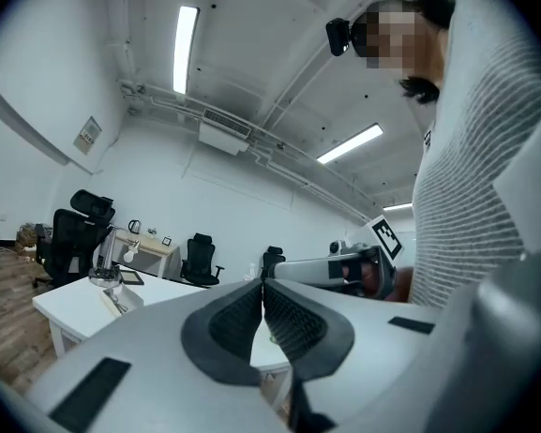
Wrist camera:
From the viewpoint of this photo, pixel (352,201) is 448 cm away.
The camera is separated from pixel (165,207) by 220 cm.
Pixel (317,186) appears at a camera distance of 327 cm.
